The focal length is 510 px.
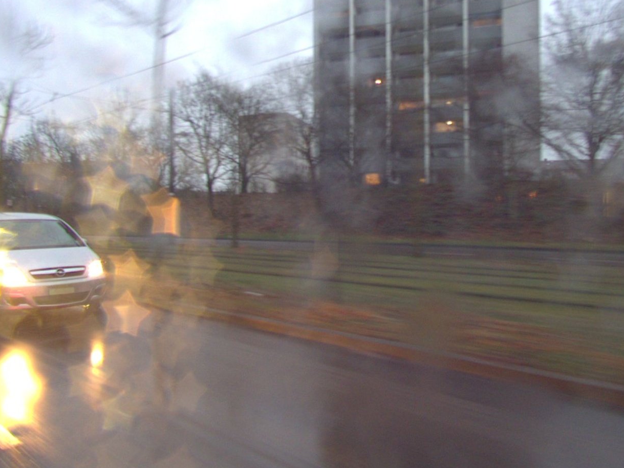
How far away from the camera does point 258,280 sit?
11.5m

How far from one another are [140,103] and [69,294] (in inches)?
797

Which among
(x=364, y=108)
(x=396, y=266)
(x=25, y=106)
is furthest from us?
(x=364, y=108)

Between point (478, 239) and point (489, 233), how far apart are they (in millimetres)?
761

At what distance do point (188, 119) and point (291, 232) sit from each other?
1576cm

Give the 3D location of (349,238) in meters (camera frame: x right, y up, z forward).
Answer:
(2.40, -0.24, 31.65)

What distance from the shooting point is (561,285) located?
972 cm

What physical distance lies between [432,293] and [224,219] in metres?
34.6

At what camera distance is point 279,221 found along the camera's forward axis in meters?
38.7

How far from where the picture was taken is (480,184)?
31.9 meters

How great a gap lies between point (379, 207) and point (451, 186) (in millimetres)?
4985

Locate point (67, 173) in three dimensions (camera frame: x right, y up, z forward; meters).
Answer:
(-28.83, 7.05, 62.05)

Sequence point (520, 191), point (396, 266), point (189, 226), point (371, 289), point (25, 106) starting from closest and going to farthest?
point (371, 289), point (396, 266), point (25, 106), point (520, 191), point (189, 226)

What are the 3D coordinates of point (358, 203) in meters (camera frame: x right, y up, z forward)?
(3.35, 2.18, 36.32)

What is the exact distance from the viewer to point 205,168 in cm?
4469

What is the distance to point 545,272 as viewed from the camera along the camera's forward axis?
12489mm

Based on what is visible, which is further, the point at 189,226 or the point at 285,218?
the point at 189,226

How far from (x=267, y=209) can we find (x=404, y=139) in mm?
12861

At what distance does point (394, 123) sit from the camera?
114 ft

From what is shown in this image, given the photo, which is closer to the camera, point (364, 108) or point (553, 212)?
point (553, 212)

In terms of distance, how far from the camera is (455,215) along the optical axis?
29218mm

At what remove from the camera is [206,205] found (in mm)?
48826
